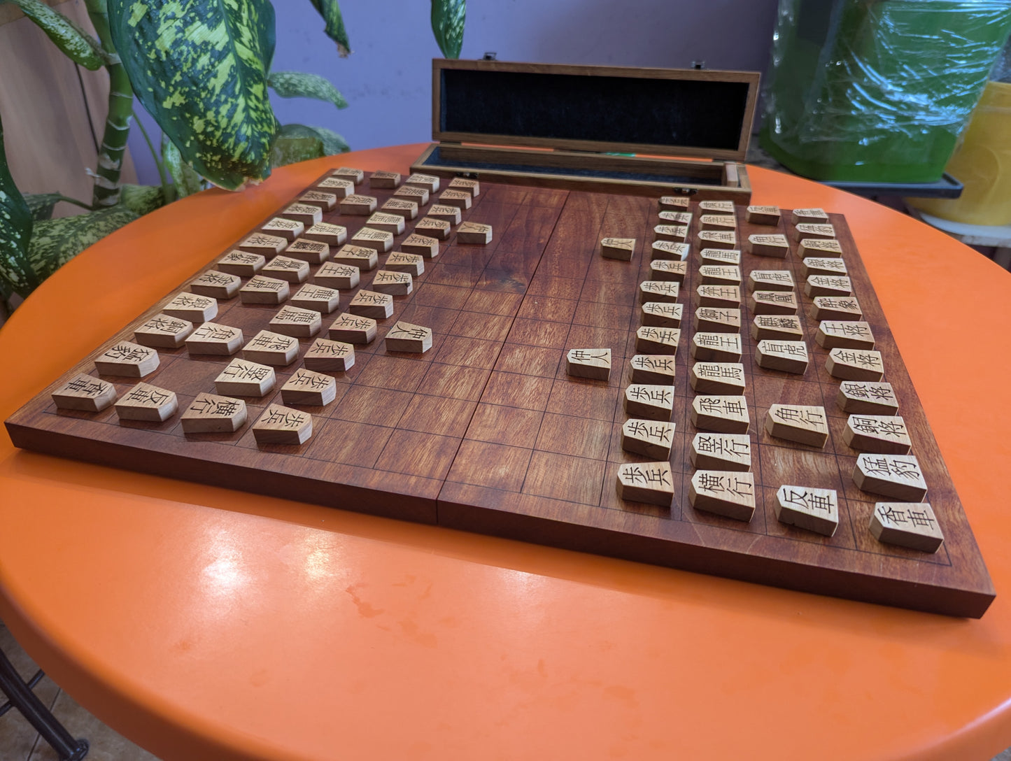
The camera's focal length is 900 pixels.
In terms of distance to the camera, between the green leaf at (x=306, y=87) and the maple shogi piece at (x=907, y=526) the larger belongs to the green leaf.
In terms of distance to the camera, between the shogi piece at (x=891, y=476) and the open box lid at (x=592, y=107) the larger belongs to the open box lid.
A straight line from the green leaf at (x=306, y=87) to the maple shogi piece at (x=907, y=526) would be 0.63 m long.
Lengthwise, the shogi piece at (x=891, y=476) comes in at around 0.03 m.
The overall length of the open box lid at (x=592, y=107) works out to 0.23 m.
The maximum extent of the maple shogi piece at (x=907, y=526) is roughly 0.03 m.
